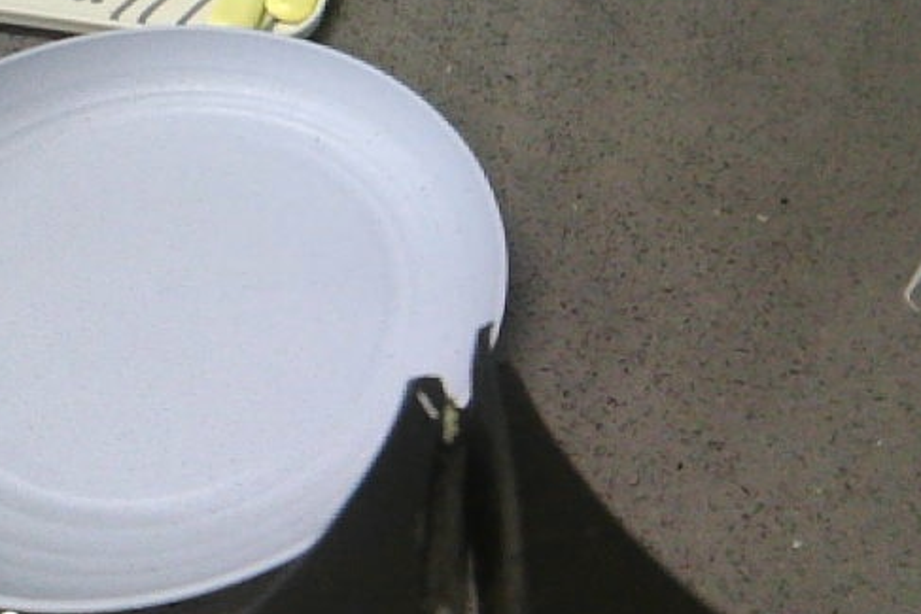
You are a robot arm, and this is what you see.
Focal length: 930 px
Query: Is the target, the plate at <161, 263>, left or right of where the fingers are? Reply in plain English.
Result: In the photo, the plate at <161, 263> is found to the left of the gripper.
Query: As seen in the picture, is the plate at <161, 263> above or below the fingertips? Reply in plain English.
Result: In the picture, the plate at <161, 263> is above the fingertips.
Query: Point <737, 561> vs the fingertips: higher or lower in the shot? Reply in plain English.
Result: Point <737, 561> is lower in the shot.
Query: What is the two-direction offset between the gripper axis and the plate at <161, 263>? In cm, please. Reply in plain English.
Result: In gripper coordinates, pointing the fingers straight at the plate at <161, 263> calls for a shift of 10.6 cm to the left and 6.9 cm down.
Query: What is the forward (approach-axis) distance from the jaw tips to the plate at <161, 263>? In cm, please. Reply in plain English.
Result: Along the tool axis, the plate at <161, 263> sits beyond the tool tip by 20.1 cm.
